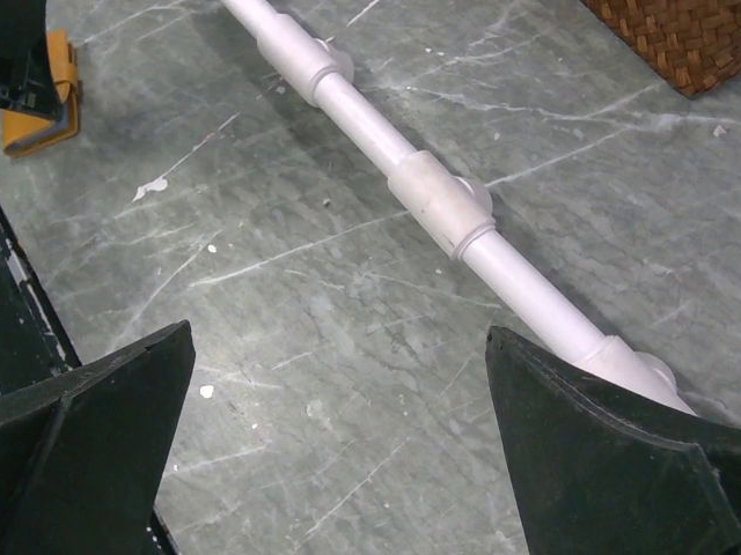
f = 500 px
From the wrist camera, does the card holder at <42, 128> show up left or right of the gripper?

That's left.

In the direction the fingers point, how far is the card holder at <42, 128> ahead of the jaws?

Roughly 0.293 meters.

